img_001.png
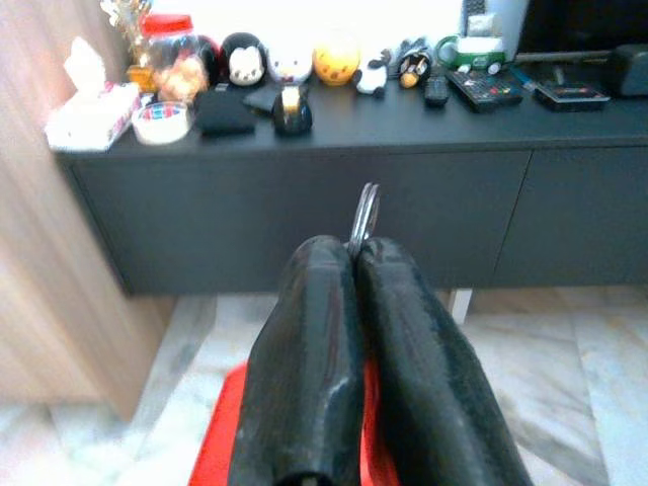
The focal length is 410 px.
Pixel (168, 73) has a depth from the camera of 0.812m.
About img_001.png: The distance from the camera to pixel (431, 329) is 0.061m.
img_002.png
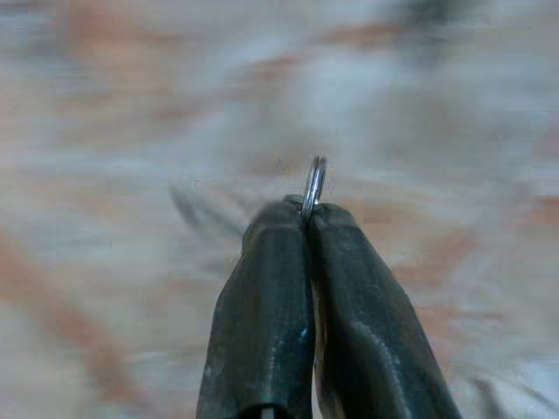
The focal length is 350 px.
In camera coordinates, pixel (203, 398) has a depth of 0.056m.
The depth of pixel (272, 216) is 0.077m.
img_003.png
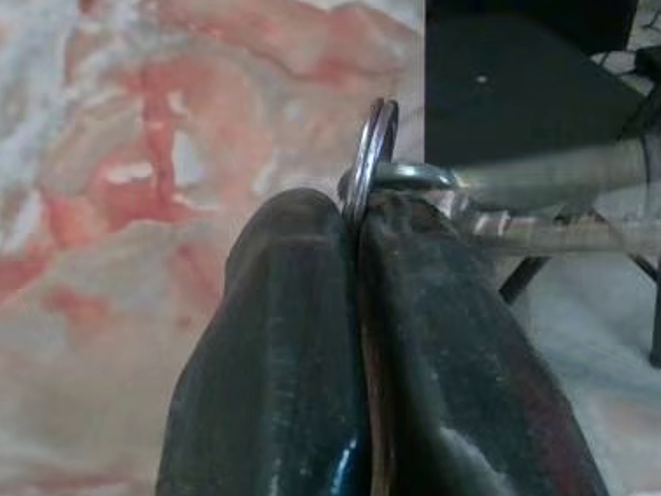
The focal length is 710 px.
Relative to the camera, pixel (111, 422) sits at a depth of 0.477m.
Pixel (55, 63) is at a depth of 0.322m.
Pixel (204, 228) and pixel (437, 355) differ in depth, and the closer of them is pixel (437, 355).
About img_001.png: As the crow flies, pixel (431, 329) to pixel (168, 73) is 0.882m.
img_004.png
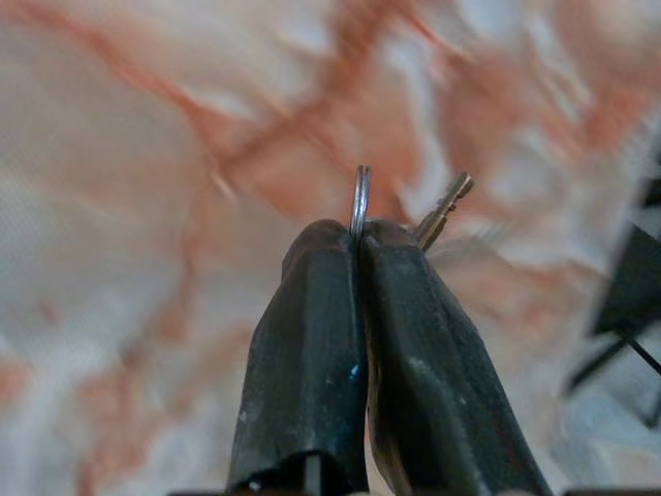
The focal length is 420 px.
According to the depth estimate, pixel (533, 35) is 0.147m from the camera.
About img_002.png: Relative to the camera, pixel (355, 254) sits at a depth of 0.068m.
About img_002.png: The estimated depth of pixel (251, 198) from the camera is 0.233m.
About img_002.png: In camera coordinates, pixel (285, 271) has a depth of 0.062m.
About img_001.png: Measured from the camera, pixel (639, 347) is 0.982m away.
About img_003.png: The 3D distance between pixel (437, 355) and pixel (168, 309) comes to 0.395m.
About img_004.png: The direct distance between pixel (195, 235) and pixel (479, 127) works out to 0.110m.
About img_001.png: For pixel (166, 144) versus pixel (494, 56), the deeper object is pixel (494, 56).
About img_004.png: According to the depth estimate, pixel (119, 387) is 0.155m from the camera.
